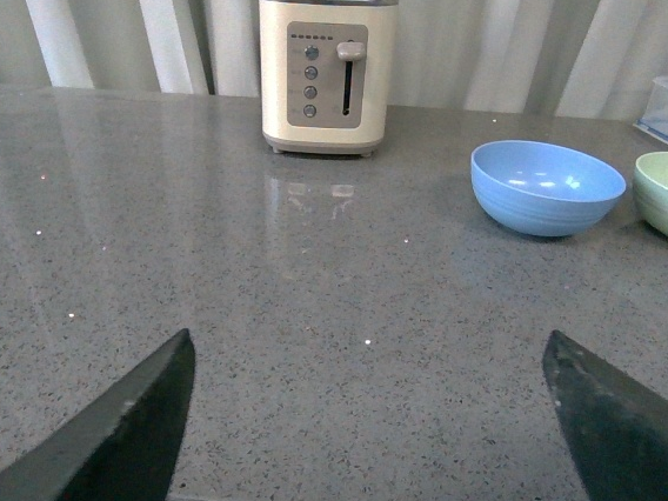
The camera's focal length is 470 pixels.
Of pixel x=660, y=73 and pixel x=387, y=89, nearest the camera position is pixel x=387, y=89.
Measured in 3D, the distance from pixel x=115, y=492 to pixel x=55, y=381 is 9.5 inches.
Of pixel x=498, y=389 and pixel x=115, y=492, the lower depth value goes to pixel x=115, y=492.
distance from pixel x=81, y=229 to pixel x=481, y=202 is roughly 14.3 inches
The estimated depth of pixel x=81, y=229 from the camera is 16.1 inches.
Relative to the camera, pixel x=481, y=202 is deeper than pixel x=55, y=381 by 6.7 inches.
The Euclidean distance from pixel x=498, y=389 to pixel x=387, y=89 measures 14.6 inches.
